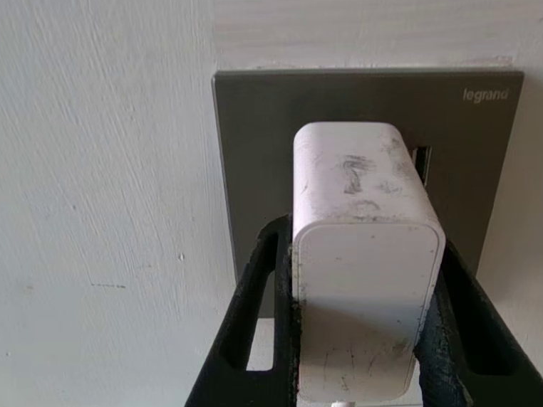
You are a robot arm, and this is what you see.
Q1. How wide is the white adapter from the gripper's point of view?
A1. approximately 3.0 cm

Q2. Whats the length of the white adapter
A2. approximately 7.1 cm

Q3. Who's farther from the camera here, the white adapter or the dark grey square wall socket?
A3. the dark grey square wall socket

